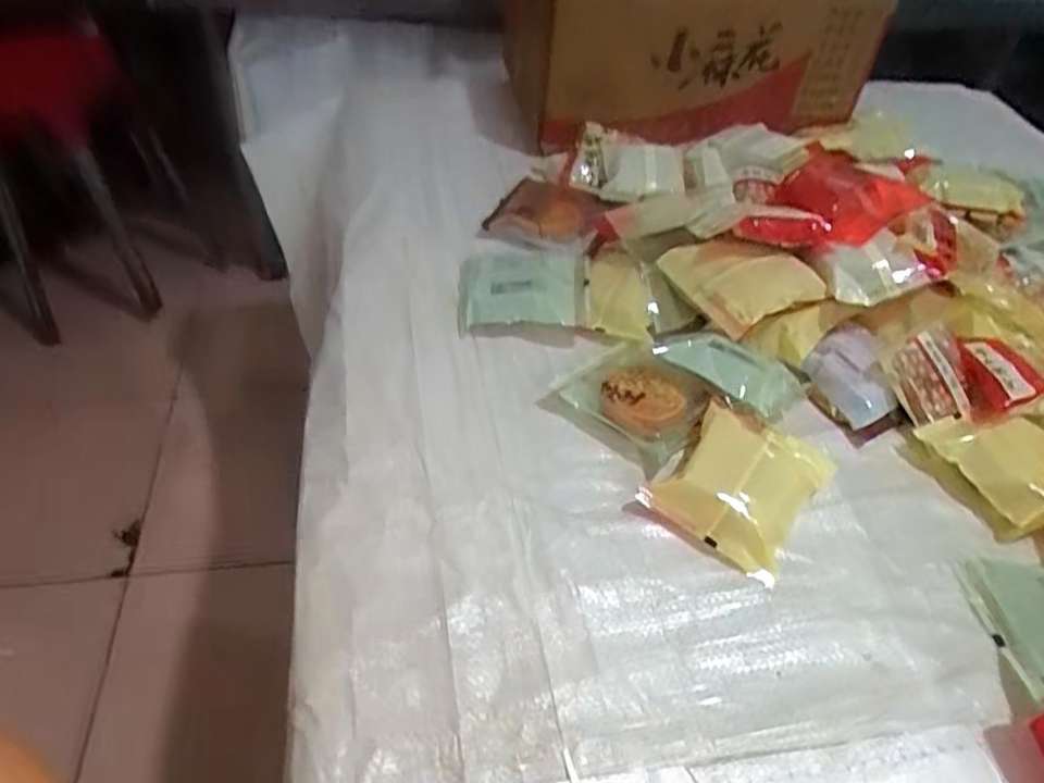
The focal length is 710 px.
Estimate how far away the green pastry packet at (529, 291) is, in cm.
70.0
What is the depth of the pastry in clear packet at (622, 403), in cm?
59.5
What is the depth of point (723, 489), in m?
0.527
